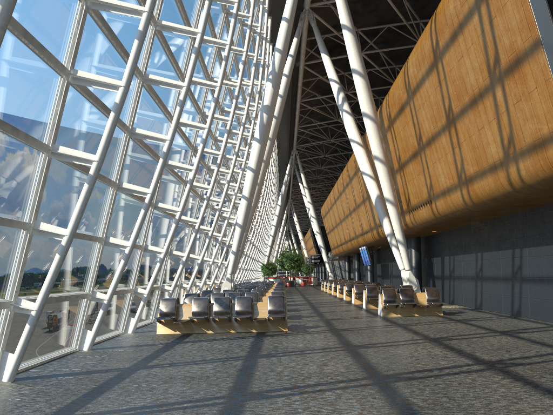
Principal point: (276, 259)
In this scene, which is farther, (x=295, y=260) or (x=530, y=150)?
(x=295, y=260)

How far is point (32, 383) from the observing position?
21.2ft

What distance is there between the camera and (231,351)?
8829mm

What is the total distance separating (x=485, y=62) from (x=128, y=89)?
24.8ft

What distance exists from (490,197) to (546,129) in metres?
3.19

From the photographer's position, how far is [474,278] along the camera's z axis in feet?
56.0

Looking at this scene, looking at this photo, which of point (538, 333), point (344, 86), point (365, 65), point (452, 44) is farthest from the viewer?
point (344, 86)

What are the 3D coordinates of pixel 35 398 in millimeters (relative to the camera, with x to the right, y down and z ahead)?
(-2872, 1658, 5671)

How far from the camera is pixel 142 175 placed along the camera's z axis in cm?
1099

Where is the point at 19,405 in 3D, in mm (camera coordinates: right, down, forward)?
(-2915, 1650, 5393)

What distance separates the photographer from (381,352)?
833 centimetres

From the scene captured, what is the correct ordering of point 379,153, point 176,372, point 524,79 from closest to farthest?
point 176,372 < point 524,79 < point 379,153

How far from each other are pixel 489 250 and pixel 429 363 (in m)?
9.95

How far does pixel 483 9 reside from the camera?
380 inches

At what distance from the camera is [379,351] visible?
8441 mm

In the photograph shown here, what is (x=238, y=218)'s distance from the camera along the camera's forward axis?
19.2m

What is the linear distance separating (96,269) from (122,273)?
1.67 feet

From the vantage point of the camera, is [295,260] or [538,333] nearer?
[538,333]

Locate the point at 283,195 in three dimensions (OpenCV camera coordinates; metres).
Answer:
(0.72, -6.82, 50.85)

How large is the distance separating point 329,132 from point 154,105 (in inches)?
1634

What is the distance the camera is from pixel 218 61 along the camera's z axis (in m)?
15.8

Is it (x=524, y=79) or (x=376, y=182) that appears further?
(x=376, y=182)

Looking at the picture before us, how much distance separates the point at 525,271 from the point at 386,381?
9350 millimetres
